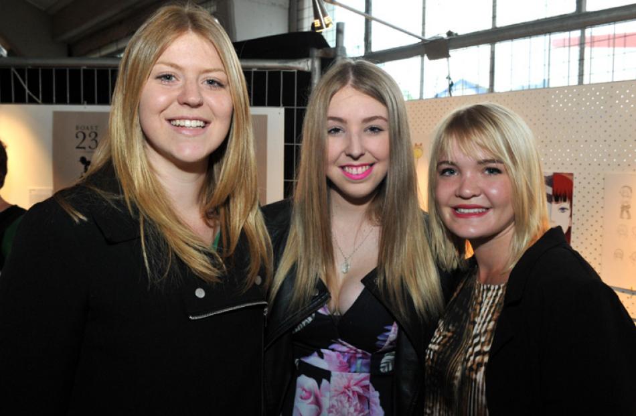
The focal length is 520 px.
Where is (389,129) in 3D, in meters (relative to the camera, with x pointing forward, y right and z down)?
(1.98, 0.27, -0.30)

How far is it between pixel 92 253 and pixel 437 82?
31.3ft

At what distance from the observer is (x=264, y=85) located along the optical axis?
3658 millimetres

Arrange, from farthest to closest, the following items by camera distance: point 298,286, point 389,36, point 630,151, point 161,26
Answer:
point 389,36 → point 630,151 → point 298,286 → point 161,26

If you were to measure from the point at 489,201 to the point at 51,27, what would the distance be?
18323mm

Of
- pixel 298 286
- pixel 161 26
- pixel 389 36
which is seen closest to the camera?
pixel 161 26

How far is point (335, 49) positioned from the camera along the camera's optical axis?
3541mm

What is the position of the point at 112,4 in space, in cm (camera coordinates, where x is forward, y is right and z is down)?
(1321, -519, -515)

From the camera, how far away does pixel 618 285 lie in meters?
2.62

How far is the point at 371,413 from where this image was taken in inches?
72.7

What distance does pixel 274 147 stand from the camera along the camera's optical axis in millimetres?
3582

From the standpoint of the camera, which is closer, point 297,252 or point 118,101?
point 118,101

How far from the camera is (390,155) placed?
2.00 m

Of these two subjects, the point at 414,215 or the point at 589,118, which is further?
the point at 589,118

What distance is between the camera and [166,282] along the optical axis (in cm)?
134

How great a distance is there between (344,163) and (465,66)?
25.6 feet

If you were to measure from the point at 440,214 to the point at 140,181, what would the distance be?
3.43 feet

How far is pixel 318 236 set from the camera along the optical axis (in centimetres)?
206

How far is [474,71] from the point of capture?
8938 mm

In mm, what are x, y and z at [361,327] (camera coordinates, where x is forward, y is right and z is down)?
(1867, 154, 428)

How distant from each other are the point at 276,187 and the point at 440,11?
24.1ft

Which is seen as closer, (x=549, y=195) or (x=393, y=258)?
(x=393, y=258)

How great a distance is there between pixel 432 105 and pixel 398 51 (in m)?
4.30
